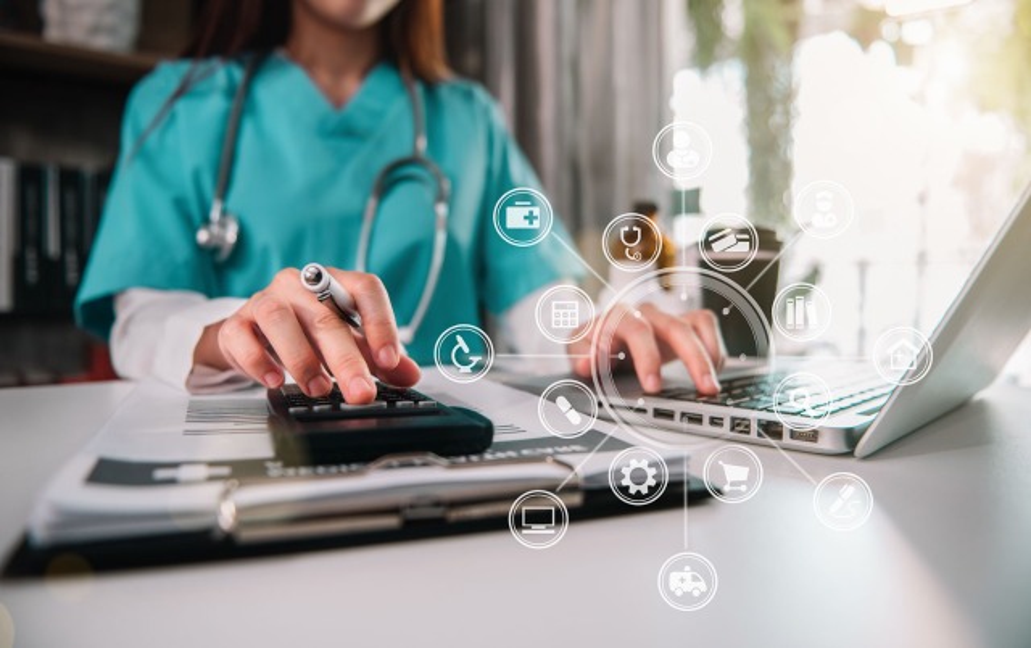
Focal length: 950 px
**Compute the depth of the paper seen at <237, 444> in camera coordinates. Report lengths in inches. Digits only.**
19

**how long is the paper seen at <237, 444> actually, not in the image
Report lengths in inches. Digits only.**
10

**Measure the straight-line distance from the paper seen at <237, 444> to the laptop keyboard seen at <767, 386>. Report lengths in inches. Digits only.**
12

